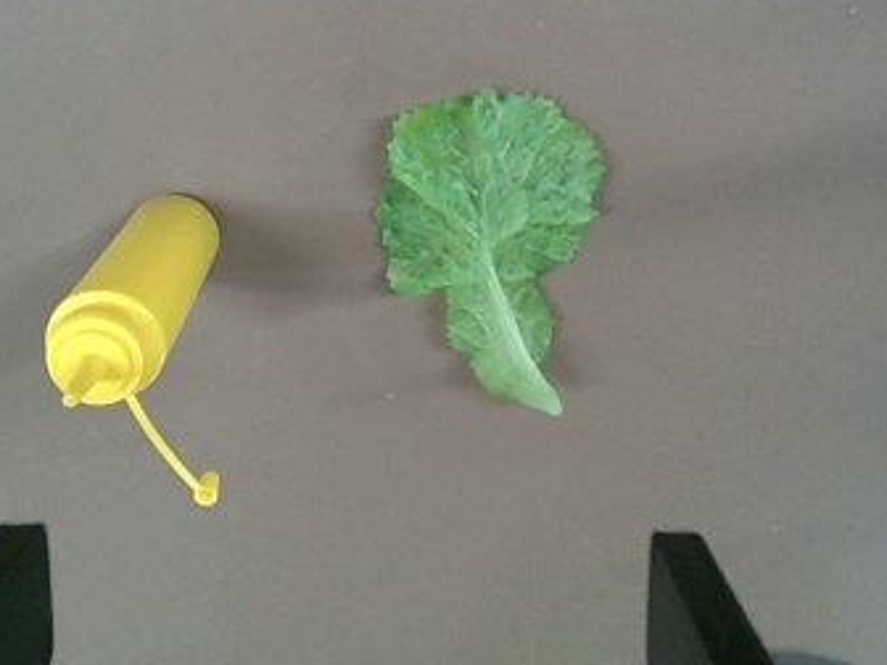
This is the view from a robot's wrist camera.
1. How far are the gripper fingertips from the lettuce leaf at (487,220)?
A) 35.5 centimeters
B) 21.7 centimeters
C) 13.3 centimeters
A) 35.5 centimeters
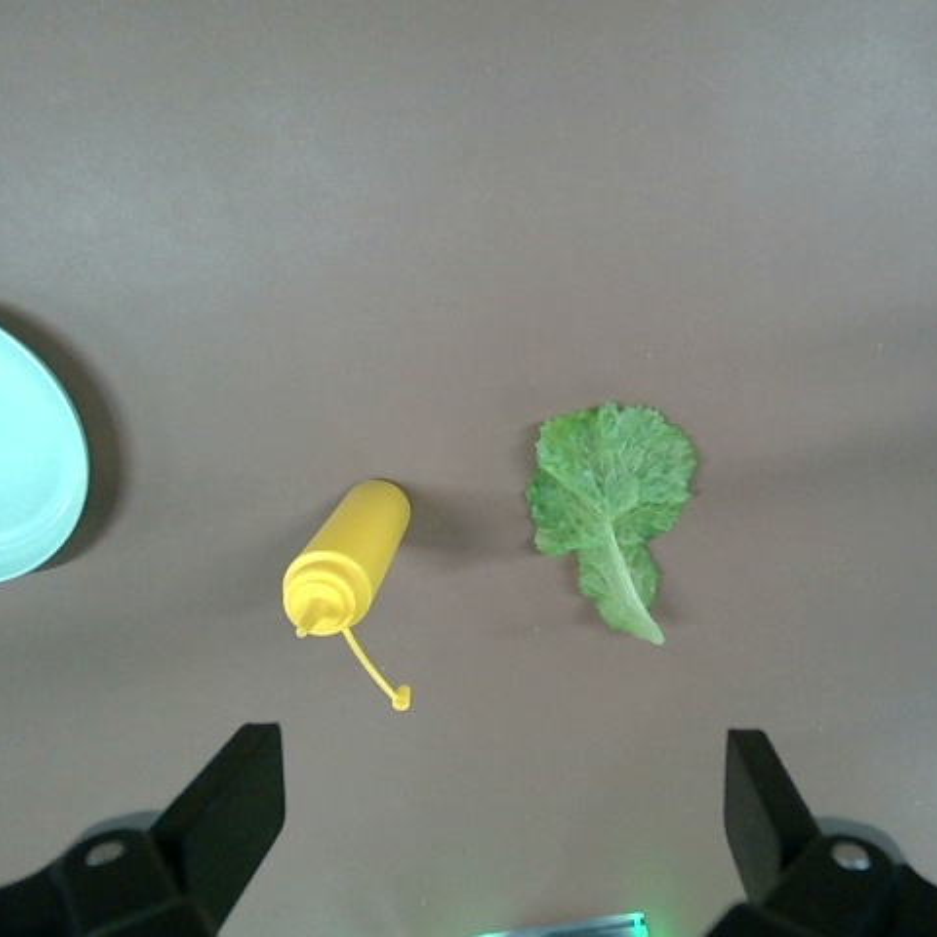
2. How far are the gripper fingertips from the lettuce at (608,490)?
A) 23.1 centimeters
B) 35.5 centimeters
B) 35.5 centimeters
